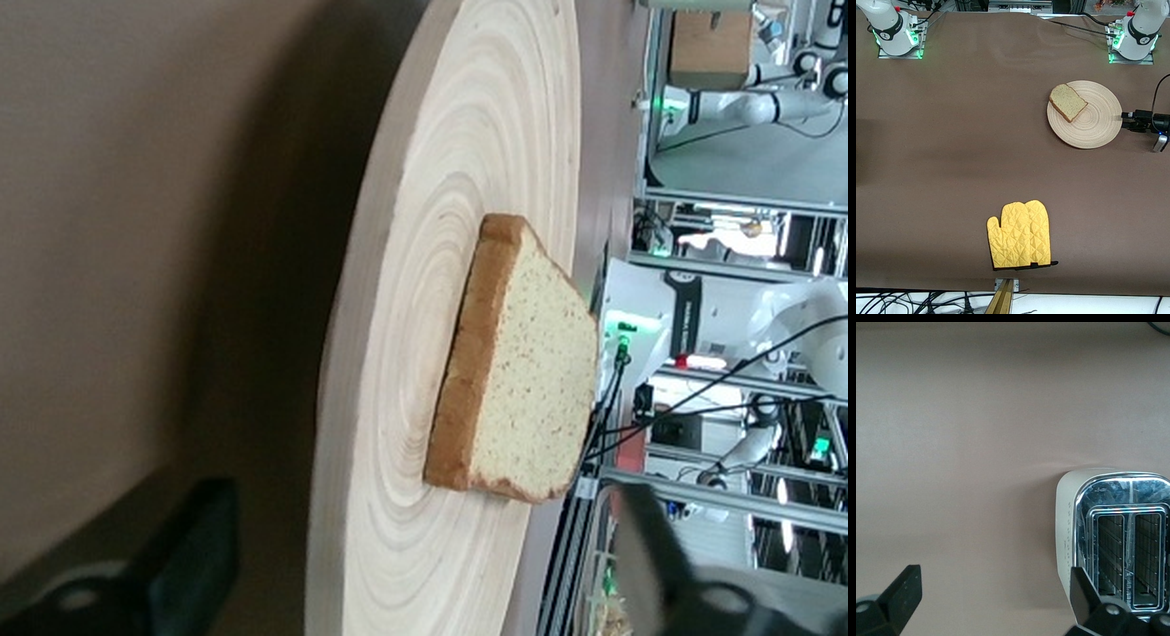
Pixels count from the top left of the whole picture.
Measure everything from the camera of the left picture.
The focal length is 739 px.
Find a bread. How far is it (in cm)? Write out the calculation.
Pixel: (516, 370)
Endpoints: (493, 495), (548, 254)
Span in the image = sqrt((548 - 493)**2 + (495 - 254)**2) = 247 px
Real span ~ 10.9 cm
Depth = focal length * real span / span in the image = 739 * 10.9 / 247 = 32.6 cm
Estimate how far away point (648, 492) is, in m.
0.145
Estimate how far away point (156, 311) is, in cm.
14.3
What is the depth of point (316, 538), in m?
0.134
